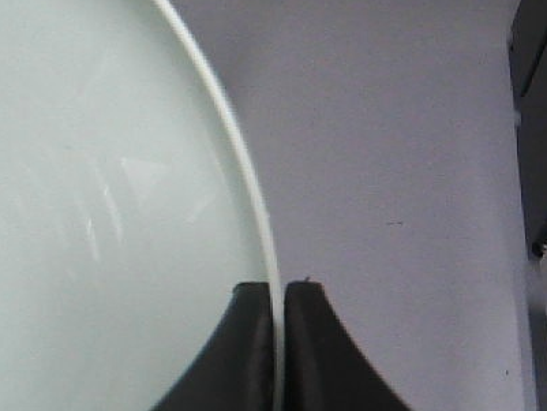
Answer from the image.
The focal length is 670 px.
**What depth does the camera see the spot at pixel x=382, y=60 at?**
195.3cm

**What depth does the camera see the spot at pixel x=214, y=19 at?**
204.2cm

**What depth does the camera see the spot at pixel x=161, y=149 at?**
13.6cm

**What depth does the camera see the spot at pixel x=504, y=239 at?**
149.5cm

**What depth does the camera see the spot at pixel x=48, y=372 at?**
15.2cm

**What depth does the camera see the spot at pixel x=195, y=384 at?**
8.4cm

